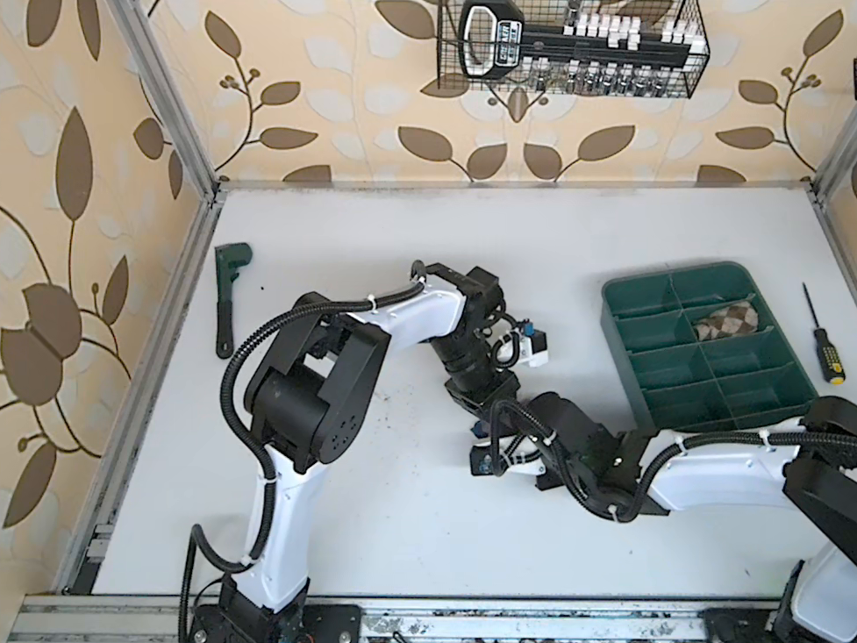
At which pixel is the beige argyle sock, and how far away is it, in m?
(738, 317), 0.960 m
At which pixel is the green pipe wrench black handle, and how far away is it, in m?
(228, 255), 1.107 m
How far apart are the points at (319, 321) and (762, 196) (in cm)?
94.1
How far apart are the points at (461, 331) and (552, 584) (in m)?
0.34
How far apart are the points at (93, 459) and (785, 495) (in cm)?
90.0
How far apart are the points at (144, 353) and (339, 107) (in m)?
0.52
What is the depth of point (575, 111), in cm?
112.9
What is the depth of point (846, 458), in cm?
51.3
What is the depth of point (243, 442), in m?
0.54
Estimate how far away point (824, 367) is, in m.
0.97
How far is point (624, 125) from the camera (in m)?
1.18
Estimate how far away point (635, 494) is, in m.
0.63
